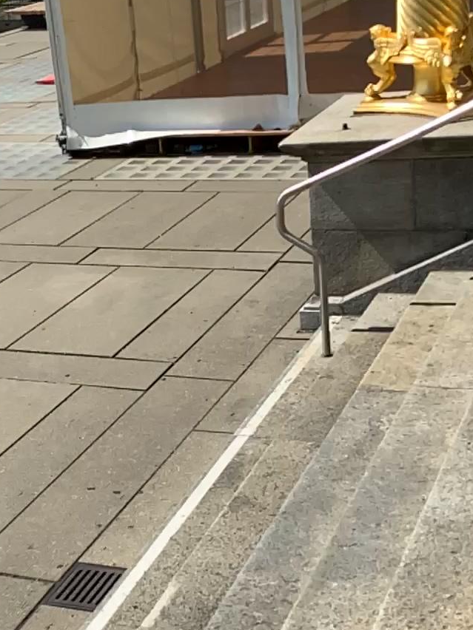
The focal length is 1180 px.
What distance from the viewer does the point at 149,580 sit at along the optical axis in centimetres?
422

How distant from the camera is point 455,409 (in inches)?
172

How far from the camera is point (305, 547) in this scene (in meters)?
3.85

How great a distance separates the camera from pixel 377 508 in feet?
12.7
